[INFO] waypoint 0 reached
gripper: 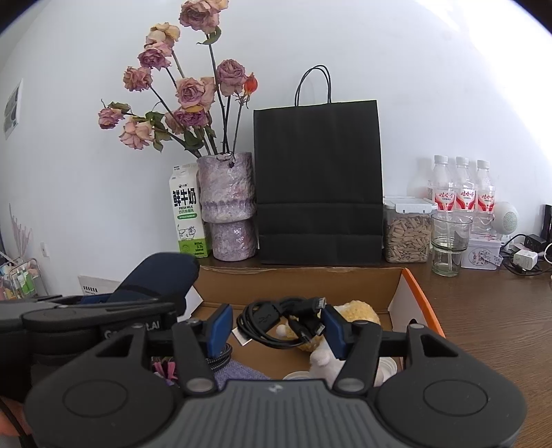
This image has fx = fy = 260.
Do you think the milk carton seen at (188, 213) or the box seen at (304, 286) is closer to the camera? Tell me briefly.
the box

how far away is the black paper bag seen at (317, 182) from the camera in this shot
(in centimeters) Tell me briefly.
Maybe 48.7 cm.

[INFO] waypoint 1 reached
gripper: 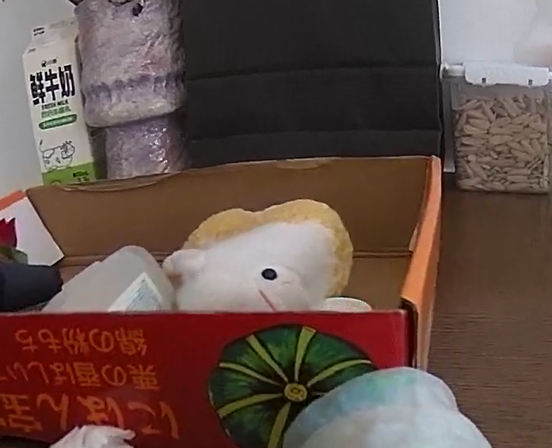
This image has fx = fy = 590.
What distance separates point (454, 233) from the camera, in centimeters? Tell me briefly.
That's 44.8 cm.

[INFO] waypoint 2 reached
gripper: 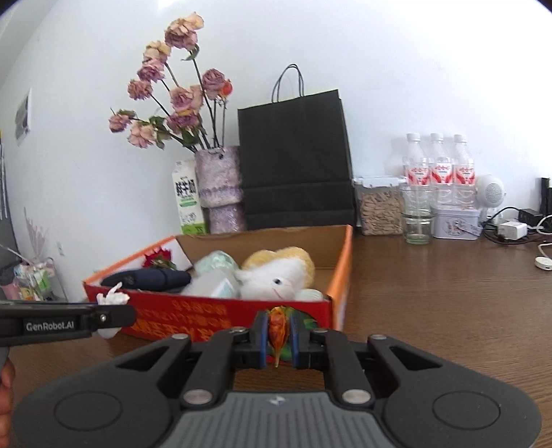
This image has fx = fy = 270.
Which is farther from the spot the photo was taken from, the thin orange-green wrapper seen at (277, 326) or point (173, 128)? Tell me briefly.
Farther: point (173, 128)

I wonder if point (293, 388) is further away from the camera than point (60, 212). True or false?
False

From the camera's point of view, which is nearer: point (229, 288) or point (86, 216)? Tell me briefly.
Point (229, 288) is closer.

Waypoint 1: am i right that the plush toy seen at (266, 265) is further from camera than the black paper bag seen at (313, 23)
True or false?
False

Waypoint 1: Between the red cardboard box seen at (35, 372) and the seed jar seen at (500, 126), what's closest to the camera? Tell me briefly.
The red cardboard box is in front.

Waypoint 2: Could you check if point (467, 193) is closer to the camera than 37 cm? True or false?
False

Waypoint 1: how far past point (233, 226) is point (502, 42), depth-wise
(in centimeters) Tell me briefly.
27.3 cm, approximately.

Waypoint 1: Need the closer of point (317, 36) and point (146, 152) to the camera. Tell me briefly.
That's point (317, 36).

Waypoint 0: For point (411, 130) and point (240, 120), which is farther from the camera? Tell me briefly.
Point (240, 120) is deeper.

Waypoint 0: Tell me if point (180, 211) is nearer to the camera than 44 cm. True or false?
False

